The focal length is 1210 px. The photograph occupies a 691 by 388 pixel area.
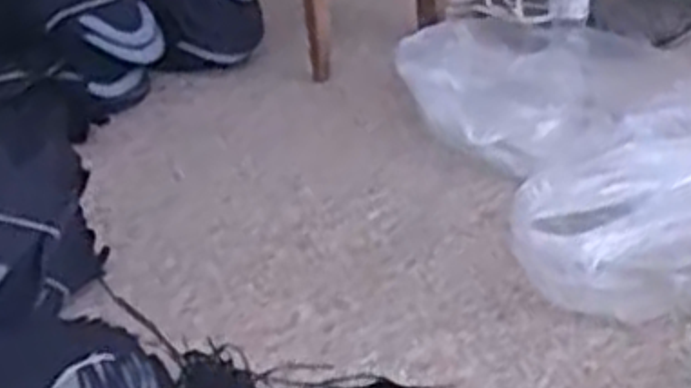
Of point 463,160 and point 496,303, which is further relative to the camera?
point 463,160

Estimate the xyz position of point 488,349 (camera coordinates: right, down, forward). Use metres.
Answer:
(0.166, 0.179, 1.400)

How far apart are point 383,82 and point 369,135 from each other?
154mm

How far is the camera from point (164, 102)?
1858 millimetres

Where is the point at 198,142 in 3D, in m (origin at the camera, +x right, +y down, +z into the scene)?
(-0.213, -0.075, 1.780)

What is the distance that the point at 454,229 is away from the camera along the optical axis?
1.596m

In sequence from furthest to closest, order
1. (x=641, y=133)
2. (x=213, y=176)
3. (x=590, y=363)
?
(x=213, y=176)
(x=641, y=133)
(x=590, y=363)

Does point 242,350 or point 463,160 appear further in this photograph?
point 463,160

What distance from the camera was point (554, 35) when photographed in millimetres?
1843

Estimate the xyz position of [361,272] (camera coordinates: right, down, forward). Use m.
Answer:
(0.021, 0.099, 1.525)

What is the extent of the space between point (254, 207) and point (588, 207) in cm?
47.6

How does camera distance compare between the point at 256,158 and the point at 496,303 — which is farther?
the point at 256,158

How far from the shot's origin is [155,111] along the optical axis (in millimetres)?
1846

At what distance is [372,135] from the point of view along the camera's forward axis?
5.698 ft

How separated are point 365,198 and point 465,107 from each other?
0.227 meters

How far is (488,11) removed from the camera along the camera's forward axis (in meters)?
2.074

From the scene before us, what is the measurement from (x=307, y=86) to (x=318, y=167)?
227mm

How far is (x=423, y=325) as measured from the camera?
4.721 feet

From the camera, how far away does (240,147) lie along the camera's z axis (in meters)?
1.763

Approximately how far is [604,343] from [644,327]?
0.193 feet

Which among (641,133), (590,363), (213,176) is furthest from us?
(213,176)

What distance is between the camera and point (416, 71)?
183.5 cm

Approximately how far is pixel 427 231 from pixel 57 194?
474 millimetres
